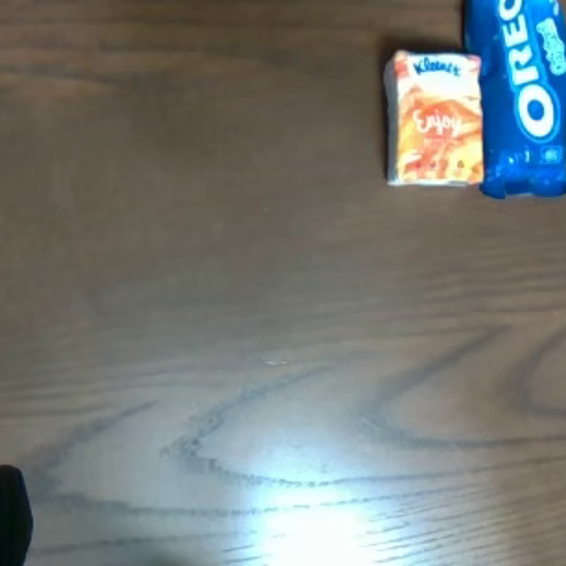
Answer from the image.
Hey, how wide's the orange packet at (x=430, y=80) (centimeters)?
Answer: 5.4 centimeters
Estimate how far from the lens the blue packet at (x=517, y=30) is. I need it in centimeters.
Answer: 33.9 centimeters
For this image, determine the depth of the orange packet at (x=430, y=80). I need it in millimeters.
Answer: 337 millimeters
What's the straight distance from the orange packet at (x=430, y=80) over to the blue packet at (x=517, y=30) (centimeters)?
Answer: 5.8 centimeters
